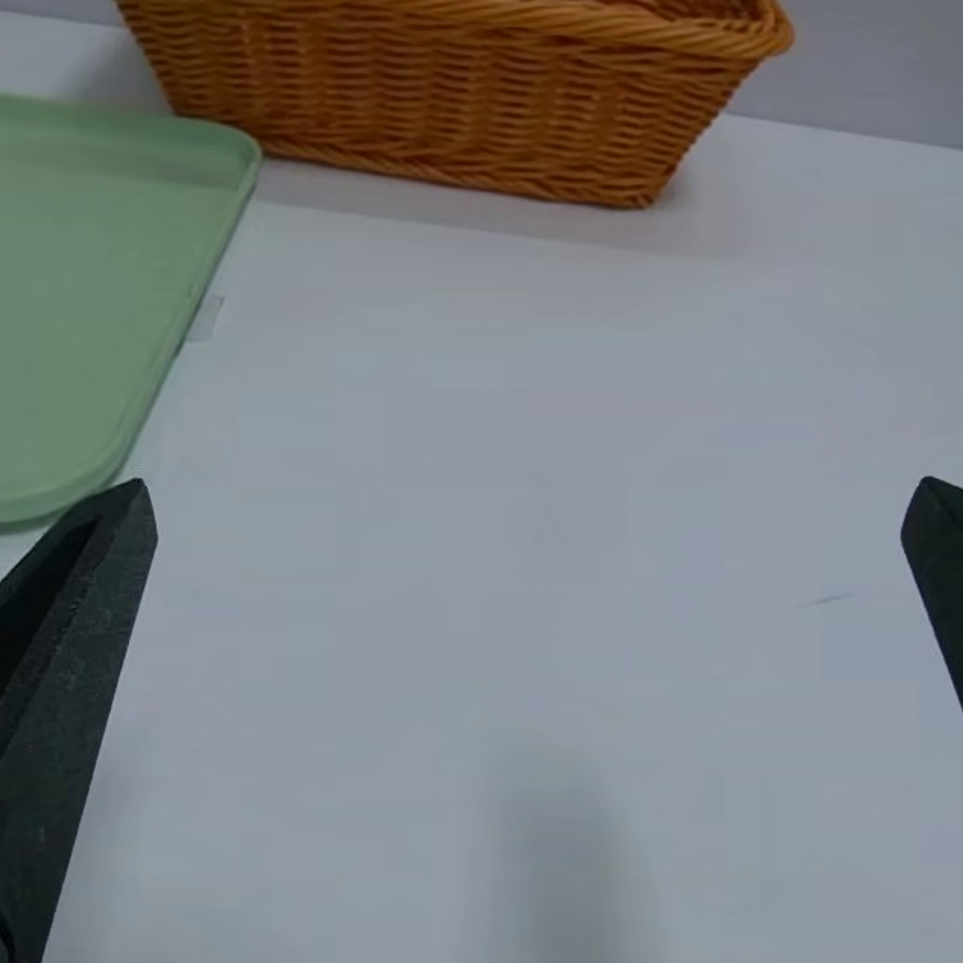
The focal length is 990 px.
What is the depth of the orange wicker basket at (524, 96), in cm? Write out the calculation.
Physical size: about 24.0 cm
Edge pixels: (172, 104), (723, 104)
Size in the image = 723 - 172 = 551 px
Distance from the camera = focal length * physical size / size in the image = 990 * 24.0 / 551 = 43.1 cm
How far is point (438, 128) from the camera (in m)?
0.429
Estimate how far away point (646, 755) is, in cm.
22.9
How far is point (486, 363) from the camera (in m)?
0.345
